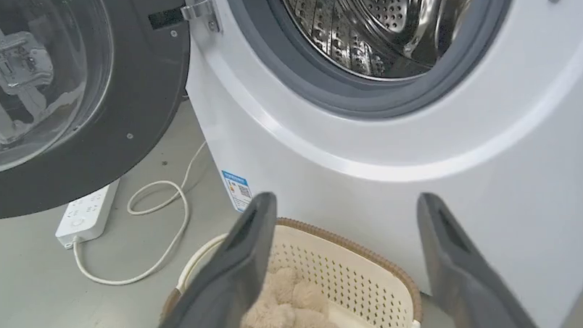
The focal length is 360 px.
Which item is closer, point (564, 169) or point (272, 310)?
point (564, 169)

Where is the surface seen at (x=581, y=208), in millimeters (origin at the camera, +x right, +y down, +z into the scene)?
(271, 40, 298)

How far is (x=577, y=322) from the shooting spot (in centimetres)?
47.1

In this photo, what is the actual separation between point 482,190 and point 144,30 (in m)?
0.440

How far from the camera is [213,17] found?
505mm

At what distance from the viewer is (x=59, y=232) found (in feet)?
2.820

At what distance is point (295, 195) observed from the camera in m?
0.595

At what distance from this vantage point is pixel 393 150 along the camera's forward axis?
0.429 metres

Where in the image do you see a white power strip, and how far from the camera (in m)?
(85, 214), 0.896 m

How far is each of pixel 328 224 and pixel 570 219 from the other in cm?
34.5

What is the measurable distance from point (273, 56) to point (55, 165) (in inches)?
12.51

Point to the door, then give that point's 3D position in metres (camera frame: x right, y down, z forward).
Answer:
(136, 84), at (-0.198, -0.103, 0.493)

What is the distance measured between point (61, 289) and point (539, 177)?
0.854m

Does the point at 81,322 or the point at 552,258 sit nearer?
the point at 552,258

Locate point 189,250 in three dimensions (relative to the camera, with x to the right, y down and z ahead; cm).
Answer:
(-20.7, 17.9, 75.7)

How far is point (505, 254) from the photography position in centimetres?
38.5

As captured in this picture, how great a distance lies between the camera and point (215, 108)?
0.597 meters

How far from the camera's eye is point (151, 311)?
2.141ft

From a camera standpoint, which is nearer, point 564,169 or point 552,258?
point 564,169
